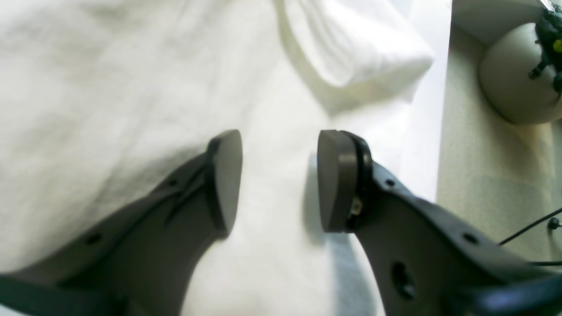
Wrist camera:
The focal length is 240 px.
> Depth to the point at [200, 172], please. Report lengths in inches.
It's about 3.3 in away.
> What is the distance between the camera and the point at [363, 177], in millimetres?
83 mm, roughly.
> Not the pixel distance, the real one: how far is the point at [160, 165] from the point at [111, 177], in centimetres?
About 2.0 cm apart.
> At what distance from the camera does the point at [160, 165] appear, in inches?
Roughly 4.3 in.
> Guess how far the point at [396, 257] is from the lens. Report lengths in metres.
The point at [396, 257] sits about 0.074 m away.
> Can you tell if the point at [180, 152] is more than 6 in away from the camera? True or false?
false
